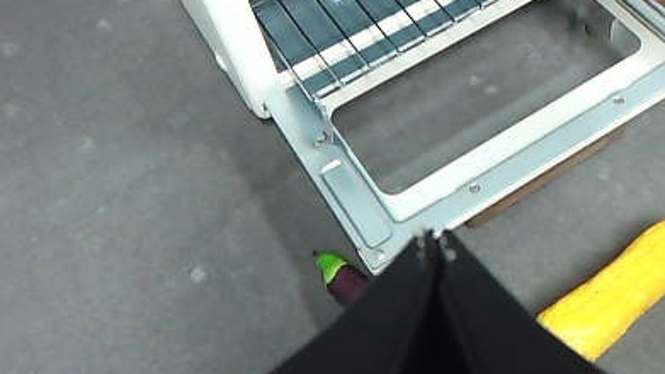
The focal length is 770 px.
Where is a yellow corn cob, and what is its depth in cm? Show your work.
Position in the image: (594, 315)
Edges: (611, 264), (647, 309)
Apparent size = sqrt((647 - 611)^2 + (309 - 264)^2) = 58 px
Physical size: about 3.3 cm
Depth = focal length * physical size / apparent size = 770 * 3.3 / 58 = 43.8 cm
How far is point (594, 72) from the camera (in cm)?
59.9
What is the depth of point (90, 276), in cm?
53.5
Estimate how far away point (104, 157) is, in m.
0.59
